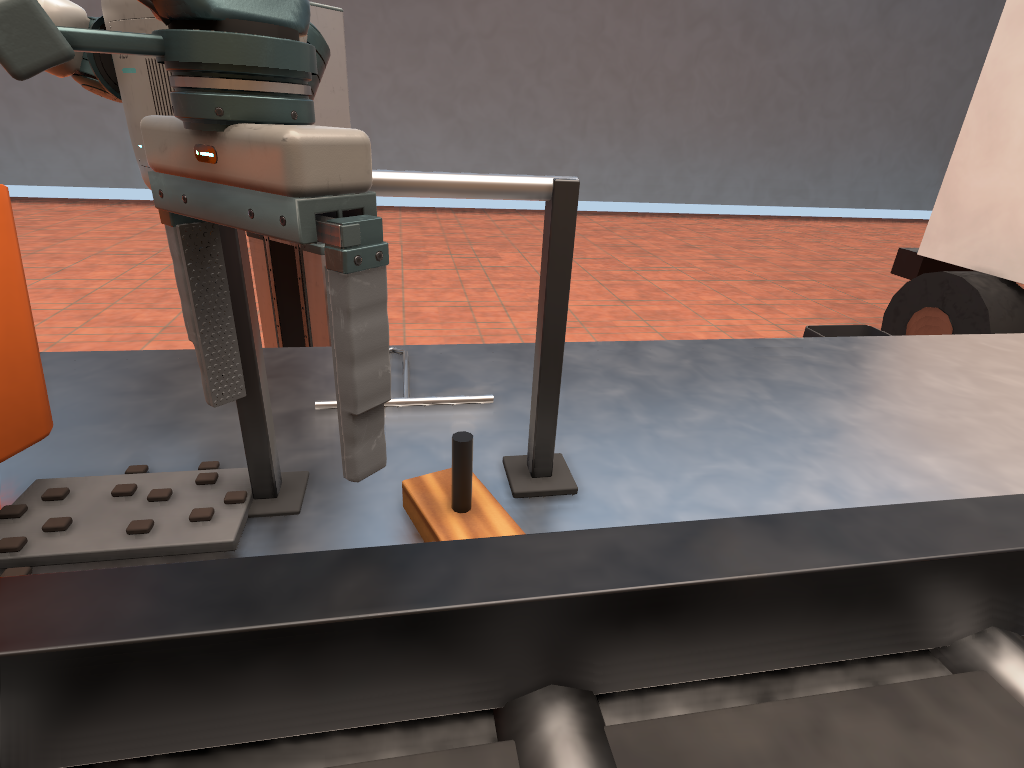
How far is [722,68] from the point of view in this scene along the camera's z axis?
30.517ft

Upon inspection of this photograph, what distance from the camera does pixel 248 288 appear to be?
413mm

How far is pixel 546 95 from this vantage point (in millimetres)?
9005

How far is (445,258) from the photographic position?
5.028 m

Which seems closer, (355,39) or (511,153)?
(355,39)

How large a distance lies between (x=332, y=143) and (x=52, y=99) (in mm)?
10635

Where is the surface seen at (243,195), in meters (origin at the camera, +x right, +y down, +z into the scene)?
(-0.125, -0.088, 0.266)

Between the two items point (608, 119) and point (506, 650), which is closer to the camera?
point (506, 650)

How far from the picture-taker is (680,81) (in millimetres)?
9272

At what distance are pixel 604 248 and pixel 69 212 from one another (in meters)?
5.690

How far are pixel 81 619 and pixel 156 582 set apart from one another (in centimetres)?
3.1

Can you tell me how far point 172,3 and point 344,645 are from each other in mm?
292

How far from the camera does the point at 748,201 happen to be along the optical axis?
407.84 inches

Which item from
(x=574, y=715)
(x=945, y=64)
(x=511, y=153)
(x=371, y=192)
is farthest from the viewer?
(x=945, y=64)

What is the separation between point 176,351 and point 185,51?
61.6 cm

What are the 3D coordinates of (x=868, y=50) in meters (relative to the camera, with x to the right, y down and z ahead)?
(6.006, -5.619, 9.594)

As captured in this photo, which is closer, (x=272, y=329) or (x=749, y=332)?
(x=272, y=329)

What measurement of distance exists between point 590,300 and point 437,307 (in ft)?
3.628

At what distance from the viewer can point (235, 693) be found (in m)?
0.275

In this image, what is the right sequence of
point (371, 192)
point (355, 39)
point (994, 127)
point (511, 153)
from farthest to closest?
point (511, 153) > point (355, 39) > point (994, 127) > point (371, 192)

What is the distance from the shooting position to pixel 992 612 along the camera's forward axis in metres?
0.361

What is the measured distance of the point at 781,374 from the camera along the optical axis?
795mm

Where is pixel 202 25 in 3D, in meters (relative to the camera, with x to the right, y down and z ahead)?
(-0.131, -0.152, 0.242)
